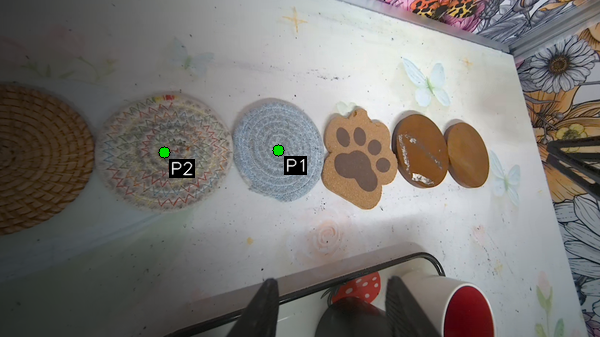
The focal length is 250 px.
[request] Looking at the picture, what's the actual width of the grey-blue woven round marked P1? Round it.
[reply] 0.10 m, roughly.
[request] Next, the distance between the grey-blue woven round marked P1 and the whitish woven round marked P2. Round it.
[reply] 0.11 m
